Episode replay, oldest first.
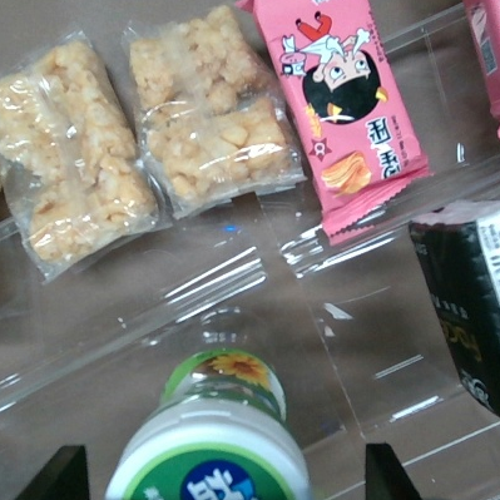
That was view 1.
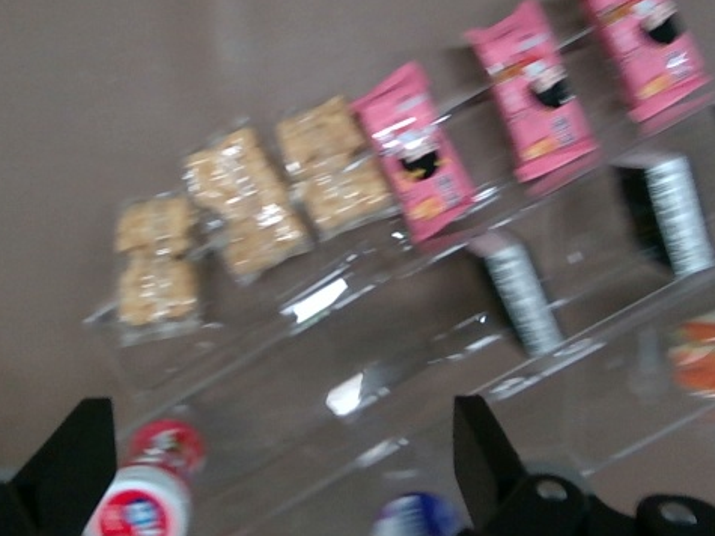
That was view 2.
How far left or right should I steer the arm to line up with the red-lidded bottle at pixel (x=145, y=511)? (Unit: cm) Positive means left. 9.6
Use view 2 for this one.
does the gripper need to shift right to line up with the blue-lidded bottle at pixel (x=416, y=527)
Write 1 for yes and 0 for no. 1
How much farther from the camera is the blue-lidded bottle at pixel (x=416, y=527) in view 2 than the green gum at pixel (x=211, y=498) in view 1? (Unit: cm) 20.8
